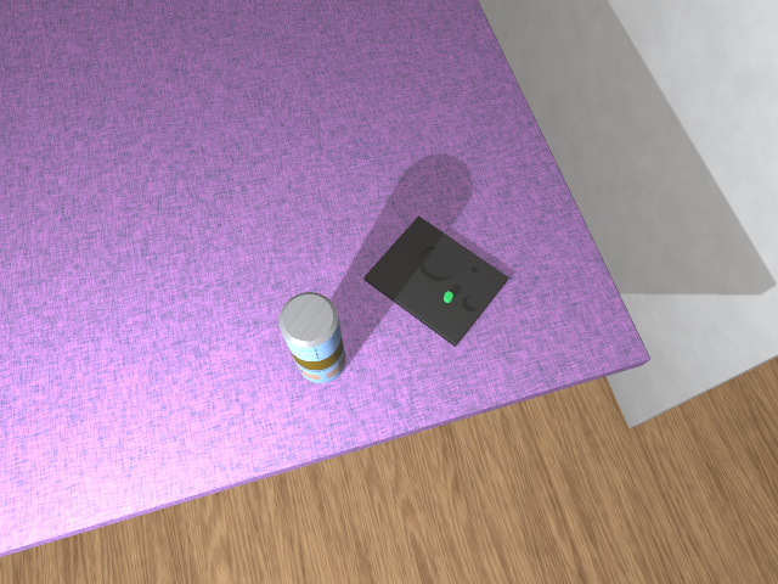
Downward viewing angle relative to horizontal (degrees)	67°
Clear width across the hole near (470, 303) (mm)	19 millimetres
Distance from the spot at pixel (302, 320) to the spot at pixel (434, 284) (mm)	203 millimetres
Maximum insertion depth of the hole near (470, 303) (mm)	5 millimetres
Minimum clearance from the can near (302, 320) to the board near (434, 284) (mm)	77 millimetres
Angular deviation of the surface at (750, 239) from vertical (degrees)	0°
